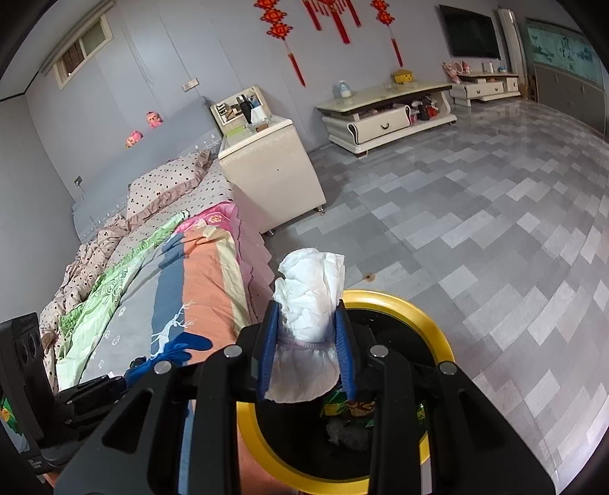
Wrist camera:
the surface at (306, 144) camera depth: 231.6cm.
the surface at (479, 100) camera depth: 217.1cm.
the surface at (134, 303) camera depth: 60.9cm.
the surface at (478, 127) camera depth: 165.8cm.
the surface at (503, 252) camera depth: 77.3cm.
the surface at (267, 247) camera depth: 140.5cm.
